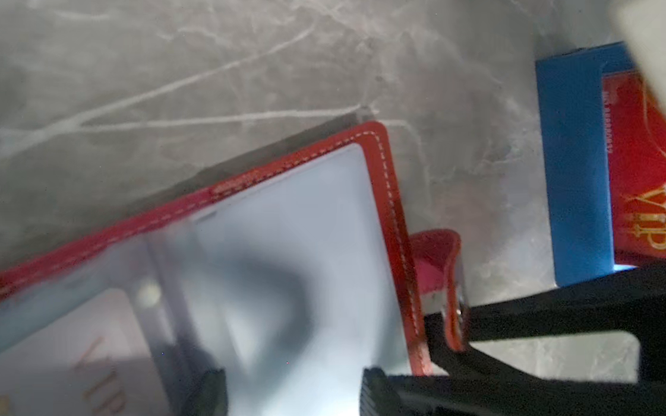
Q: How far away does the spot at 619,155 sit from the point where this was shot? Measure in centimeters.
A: That's 19.1 centimeters.
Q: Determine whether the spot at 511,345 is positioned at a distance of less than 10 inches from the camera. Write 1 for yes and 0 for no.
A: 1
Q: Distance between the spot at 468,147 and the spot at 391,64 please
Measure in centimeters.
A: It comes to 4.9 centimeters.
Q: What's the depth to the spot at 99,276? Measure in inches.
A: Its depth is about 3.2 inches.
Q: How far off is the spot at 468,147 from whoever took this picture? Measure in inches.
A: It's roughly 6.2 inches from the lens.
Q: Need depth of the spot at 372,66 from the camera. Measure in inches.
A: The spot at 372,66 sits about 4.9 inches away.
